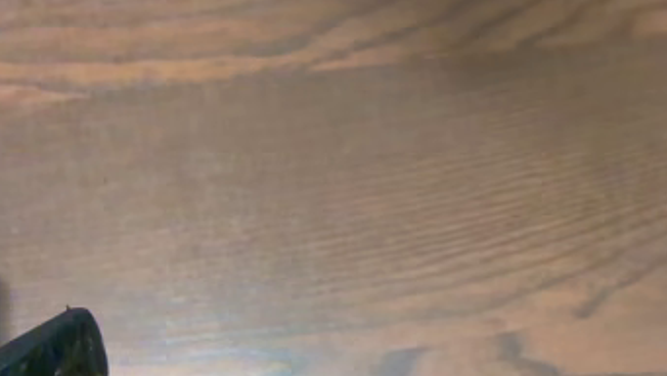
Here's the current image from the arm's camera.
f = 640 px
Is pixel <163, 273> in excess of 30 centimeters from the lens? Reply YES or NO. YES
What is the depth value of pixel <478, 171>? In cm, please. Somewhere near 39.8 centimeters.
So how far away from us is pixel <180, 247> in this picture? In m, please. 0.400 meters.
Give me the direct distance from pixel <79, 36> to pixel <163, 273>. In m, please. My estimate is 0.162 meters.
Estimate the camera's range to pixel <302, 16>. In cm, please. Looks like 41.7 centimeters.
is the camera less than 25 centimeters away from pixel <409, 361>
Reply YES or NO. NO
